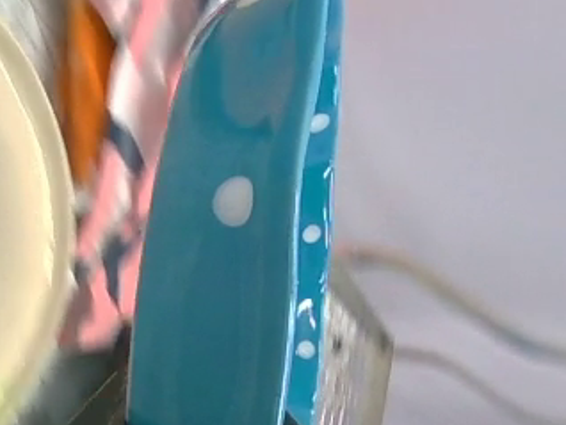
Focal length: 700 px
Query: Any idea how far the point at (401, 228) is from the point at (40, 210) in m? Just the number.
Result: 0.605
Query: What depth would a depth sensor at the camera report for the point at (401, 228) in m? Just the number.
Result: 0.875
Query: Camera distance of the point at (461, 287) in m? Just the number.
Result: 0.968
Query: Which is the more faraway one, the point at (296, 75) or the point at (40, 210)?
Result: point at (40, 210)
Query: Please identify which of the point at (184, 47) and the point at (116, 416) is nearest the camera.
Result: point at (116, 416)
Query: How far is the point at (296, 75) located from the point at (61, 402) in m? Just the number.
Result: 0.326
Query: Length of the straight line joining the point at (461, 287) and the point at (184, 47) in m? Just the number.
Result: 0.696
